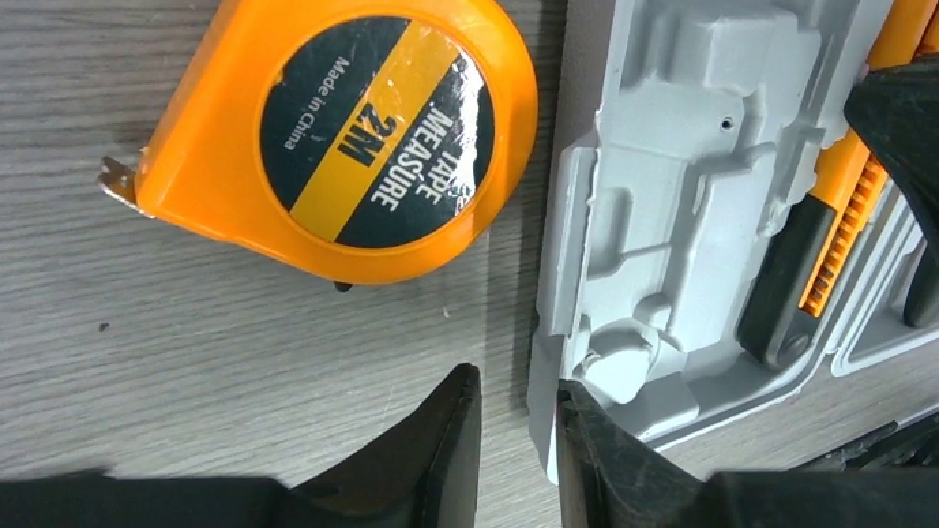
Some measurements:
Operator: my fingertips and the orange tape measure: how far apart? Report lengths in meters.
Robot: 0.074 meters
